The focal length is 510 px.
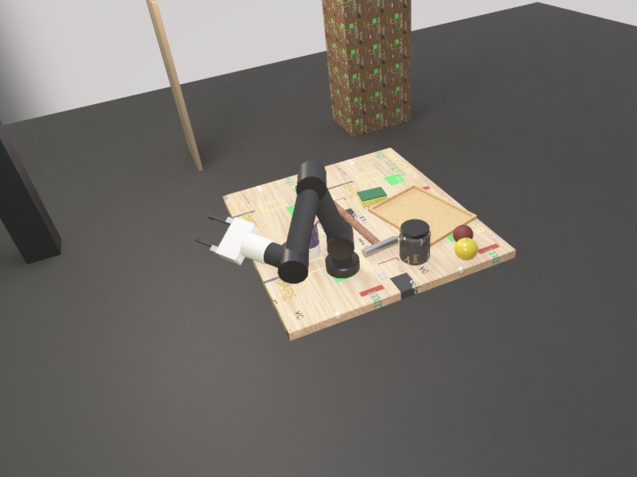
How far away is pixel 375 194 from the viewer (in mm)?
1673

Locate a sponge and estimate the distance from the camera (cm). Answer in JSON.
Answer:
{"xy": [371, 196], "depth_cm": 166.4}

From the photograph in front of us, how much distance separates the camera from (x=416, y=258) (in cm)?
138.7

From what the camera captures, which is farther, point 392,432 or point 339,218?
point 392,432

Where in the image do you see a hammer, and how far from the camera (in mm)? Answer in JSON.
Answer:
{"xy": [367, 234], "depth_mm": 1505}

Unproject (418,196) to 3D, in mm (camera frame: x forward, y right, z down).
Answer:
(1676, 329, -138)

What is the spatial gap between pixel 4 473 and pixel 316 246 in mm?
1591

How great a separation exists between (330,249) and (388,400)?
0.983 metres

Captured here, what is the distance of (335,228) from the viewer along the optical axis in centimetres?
131.6

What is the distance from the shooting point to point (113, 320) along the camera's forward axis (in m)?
2.597

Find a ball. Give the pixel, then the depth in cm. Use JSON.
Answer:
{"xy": [463, 232], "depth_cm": 142.4}

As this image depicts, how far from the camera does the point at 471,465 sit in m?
1.807

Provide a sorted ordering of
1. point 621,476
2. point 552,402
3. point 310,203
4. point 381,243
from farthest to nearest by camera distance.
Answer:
point 552,402, point 621,476, point 381,243, point 310,203

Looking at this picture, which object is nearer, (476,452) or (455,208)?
(455,208)

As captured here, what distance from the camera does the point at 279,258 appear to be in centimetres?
121.3

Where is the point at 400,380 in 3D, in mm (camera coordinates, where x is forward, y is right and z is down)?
(2125, 345, 594)

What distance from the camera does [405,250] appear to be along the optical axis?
1.383 m

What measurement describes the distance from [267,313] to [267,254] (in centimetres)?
134.2

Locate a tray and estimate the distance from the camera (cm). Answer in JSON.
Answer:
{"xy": [423, 209], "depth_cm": 161.5}

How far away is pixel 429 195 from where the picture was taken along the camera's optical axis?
1.671m

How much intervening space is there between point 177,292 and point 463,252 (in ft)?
5.855
